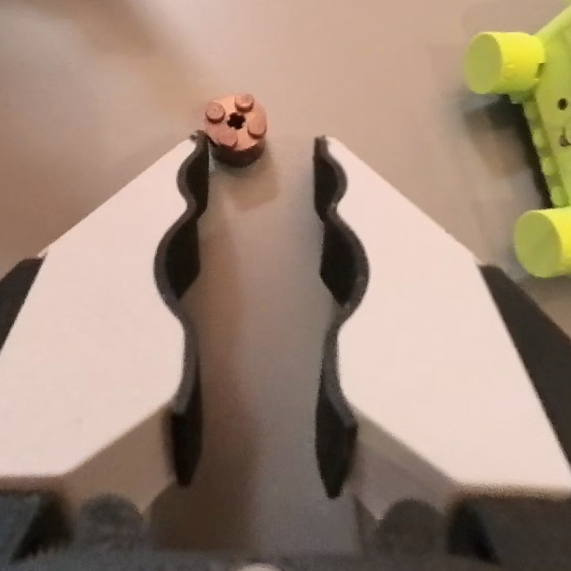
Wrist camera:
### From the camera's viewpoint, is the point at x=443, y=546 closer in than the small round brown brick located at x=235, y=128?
Yep

